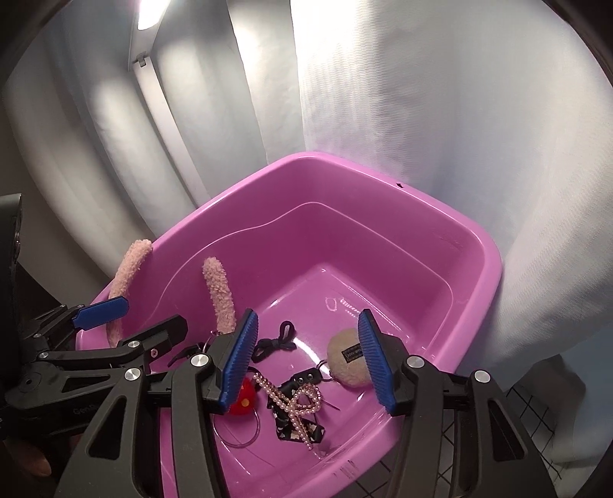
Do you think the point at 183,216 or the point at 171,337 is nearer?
the point at 171,337

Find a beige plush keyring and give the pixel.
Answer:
[349,360]

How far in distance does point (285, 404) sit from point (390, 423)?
167 mm

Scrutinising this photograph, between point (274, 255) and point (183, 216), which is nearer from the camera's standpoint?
point (274, 255)

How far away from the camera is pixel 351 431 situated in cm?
22.3

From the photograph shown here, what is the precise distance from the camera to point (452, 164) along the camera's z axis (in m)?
0.189

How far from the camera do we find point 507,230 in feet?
0.493

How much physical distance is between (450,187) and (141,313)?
1.206ft

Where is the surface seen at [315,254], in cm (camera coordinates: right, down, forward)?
(1.2, -0.9, 36.3)

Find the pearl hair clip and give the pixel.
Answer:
(295, 402)

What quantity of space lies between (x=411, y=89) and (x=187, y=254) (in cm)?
26.6

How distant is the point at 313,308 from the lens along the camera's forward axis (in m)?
0.341

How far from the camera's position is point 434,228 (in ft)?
0.596

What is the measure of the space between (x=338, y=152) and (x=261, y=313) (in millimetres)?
249

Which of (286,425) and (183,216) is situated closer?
(286,425)

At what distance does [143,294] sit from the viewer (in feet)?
0.696

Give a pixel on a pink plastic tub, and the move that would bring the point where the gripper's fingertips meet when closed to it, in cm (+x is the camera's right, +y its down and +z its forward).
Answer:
(441, 245), offset (11.6, -4.9, 5.5)

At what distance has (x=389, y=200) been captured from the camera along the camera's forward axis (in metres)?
0.208

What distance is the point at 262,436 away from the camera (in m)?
0.236

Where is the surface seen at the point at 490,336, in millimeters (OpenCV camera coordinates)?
(165, 69, 156)
